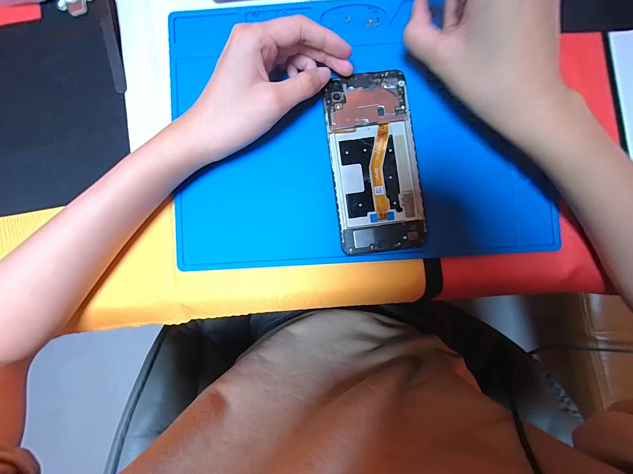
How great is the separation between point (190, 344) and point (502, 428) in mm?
423

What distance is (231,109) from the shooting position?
0.19 meters

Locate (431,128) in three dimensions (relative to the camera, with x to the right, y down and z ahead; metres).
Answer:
(0.100, -0.094, 0.244)

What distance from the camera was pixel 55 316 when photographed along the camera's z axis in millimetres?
217

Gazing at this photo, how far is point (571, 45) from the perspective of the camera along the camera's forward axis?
24.8 centimetres

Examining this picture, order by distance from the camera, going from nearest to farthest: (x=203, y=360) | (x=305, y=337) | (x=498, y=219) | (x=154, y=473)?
(x=154, y=473), (x=498, y=219), (x=305, y=337), (x=203, y=360)

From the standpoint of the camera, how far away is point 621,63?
0.785 feet

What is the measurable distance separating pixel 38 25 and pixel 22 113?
83 millimetres

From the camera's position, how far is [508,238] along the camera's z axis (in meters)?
0.23

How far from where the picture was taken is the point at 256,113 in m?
0.20

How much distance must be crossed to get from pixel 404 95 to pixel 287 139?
0.11 meters

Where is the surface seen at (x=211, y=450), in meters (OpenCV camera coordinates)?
(-0.087, 0.177, 0.233)

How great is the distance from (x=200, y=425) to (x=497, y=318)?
3.722 ft

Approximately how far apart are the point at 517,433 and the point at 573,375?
1.736 feet

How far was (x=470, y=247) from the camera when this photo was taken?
23.7cm

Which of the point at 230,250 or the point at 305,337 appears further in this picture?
the point at 305,337

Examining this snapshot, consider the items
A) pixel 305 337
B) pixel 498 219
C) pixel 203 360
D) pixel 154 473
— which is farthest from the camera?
pixel 203 360

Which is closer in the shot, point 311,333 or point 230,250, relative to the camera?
point 230,250

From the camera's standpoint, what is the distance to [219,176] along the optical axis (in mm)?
244

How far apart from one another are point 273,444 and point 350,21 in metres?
0.39

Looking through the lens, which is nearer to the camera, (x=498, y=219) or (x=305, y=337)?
(x=498, y=219)

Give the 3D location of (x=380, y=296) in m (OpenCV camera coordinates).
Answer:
(0.058, 0.053, 0.254)

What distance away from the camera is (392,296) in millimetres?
251
